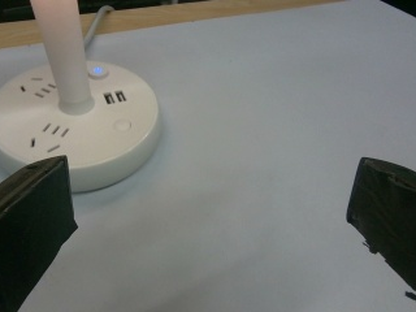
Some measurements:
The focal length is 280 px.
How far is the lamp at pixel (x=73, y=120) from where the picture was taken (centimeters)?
18 centimeters.

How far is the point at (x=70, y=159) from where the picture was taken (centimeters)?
16 centimeters.

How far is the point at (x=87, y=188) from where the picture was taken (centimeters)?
17 centimeters.

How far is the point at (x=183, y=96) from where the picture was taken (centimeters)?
26 centimeters.

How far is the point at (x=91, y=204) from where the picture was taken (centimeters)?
17 centimeters.

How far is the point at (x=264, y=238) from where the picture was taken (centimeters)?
18 centimeters.

